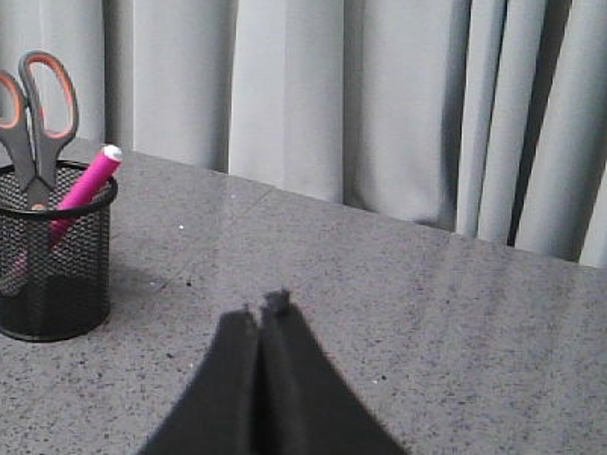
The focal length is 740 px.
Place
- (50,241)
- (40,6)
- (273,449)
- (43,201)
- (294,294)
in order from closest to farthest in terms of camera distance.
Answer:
(273,449) → (50,241) → (43,201) → (294,294) → (40,6)

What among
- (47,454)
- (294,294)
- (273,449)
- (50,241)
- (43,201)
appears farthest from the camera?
(294,294)

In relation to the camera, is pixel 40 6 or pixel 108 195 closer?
pixel 108 195

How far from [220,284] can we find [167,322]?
6.8 cm

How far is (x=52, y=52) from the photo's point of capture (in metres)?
0.78

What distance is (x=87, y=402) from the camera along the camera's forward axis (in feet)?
1.46

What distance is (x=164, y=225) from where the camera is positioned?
0.66m

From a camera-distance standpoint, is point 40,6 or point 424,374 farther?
point 40,6

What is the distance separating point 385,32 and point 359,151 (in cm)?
12.9

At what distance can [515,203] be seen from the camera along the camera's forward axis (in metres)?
0.73

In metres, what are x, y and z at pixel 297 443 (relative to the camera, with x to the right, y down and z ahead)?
(-0.001, 0.022, 0.078)

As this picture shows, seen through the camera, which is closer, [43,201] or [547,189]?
[43,201]

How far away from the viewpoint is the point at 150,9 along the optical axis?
28.78 inches

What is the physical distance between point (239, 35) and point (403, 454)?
68.5cm

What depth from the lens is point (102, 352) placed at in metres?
0.49

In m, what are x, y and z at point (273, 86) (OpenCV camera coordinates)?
(-0.030, -0.141, 0.731)

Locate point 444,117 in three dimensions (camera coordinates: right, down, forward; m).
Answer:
(0.132, -0.104, 0.696)

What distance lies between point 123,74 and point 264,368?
747 millimetres

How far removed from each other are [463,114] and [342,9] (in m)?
0.15

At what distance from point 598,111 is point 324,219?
259mm

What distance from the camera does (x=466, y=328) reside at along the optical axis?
576mm

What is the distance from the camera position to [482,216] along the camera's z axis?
72.7 cm

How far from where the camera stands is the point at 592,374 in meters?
0.54
